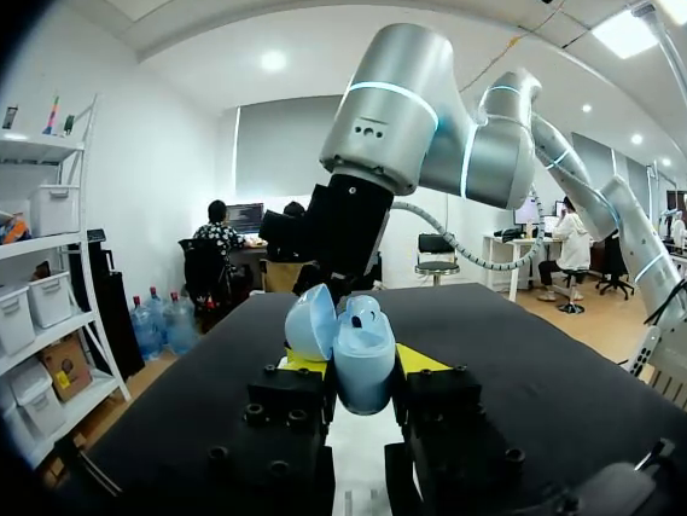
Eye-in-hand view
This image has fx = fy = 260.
3D distance between pixel [566, 311] and the pale blue earbud case near [365, 360]:
264 cm
3D distance between pixel [487, 75] and pixel [248, 64]:
244 cm
3D distance between pixel [251, 168] and pixel [548, 232]:
357 cm
3D distance between pixel [319, 140] and pixel [188, 102]:
166 cm
pixel [251, 168] distance to camera:
279 cm
